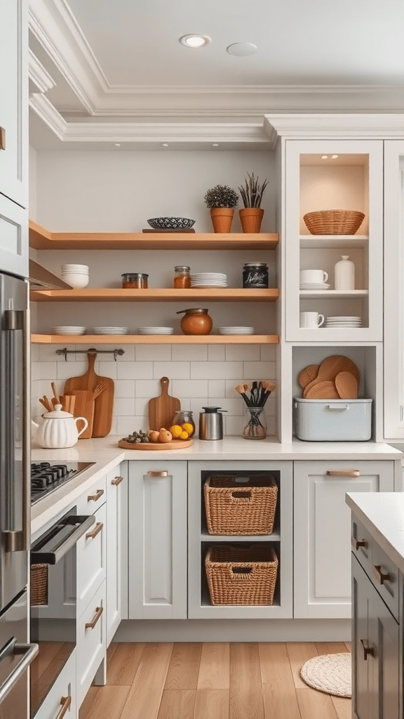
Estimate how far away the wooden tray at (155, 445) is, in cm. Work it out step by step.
Opposite edges: (118, 445), (192, 444)
Actual size ≈ 37.1 cm
Apparent size = √((192 - 118)² + (445 - 444)²) = 74 px
Focal length ≈ 670 px
Depth = focal length · actual size / apparent size = 670 · 37.1 / 74 = 335.9 cm
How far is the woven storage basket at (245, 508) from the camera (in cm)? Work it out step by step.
Opposite edges: (204, 501), (277, 501)
Actual size ≈ 35.2 cm
Apparent size = 277 - 204 = 73 px
Depth = focal length · actual size / apparent size = 670 · 35.2 / 73 = 323.1 cm
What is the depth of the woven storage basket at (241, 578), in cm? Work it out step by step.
Opposite edges: (205, 574), (277, 574)
Actual size ≈ 34.3 cm
Apparent size = 277 - 205 = 72 px
Depth = focal length · actual size / apparent size = 670 · 34.3 / 72 = 319.2 cm
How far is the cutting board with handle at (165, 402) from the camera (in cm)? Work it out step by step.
Opposite edges: (165, 376), (150, 429)
Actual size ≈ 31.7 cm
Apparent size = √((165 - 150)² + (429 - 376)²) = 55 px
Depth = focal length · actual size / apparent size = 670 · 31.7 / 55 = 386.2 cm
